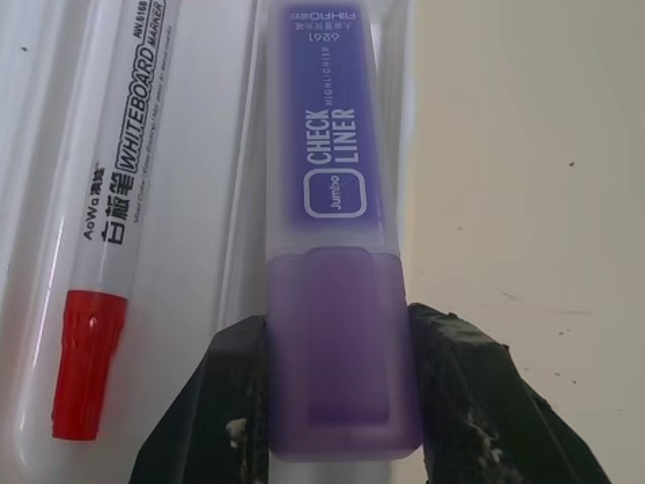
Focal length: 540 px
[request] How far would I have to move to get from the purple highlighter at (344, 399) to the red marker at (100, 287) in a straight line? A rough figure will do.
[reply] 6 cm.
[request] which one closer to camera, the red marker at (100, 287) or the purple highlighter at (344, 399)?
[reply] The purple highlighter.
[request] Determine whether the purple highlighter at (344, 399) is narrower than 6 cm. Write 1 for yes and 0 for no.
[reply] 1
